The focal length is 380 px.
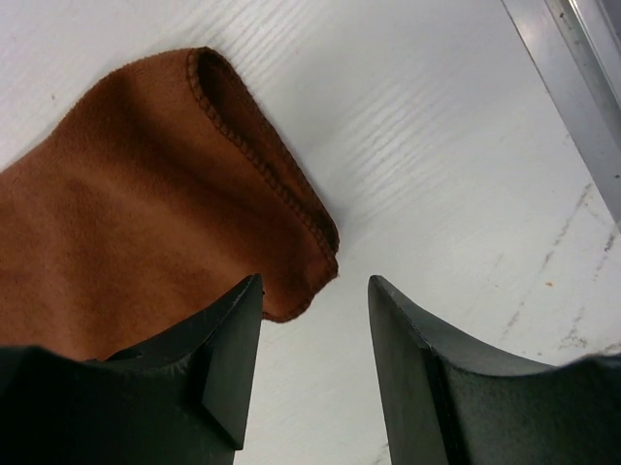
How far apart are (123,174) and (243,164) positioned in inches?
2.08

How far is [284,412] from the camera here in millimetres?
266

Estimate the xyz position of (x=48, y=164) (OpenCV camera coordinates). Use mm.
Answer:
(-122, -34, 170)

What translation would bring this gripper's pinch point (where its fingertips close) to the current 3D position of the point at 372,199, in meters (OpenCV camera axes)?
(0.030, -0.039, 0.051)

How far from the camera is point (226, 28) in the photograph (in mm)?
164

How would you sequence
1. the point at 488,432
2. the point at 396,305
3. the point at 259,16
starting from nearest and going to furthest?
the point at 488,432, the point at 396,305, the point at 259,16

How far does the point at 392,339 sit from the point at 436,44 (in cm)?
13.7

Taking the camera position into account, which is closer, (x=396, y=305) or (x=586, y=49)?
(x=396, y=305)

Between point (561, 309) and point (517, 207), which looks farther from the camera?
point (561, 309)

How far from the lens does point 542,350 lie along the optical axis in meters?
0.252

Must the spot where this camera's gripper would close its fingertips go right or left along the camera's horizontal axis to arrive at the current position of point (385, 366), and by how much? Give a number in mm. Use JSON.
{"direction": "right", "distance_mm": 22}

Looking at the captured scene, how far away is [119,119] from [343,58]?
0.102 meters

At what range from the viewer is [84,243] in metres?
0.193

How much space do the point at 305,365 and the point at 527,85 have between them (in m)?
0.201

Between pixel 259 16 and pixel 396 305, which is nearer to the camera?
pixel 396 305

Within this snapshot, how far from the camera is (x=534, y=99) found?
0.182 m

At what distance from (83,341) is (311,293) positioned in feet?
0.463

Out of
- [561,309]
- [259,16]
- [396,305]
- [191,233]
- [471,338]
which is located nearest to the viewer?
[471,338]

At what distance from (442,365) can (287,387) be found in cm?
21.2

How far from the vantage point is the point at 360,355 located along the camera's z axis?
0.809 ft

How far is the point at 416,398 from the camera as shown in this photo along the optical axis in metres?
0.078

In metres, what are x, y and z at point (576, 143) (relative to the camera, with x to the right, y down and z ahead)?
(0.142, -0.052, 0.207)

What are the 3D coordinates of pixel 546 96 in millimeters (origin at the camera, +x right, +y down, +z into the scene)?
(110, -68, 181)

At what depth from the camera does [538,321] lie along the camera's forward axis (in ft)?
0.789

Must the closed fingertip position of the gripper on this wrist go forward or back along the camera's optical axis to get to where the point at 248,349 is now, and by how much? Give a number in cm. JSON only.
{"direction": "back", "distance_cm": 2.9}

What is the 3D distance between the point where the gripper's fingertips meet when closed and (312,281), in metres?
0.040

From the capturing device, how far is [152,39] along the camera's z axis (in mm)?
165
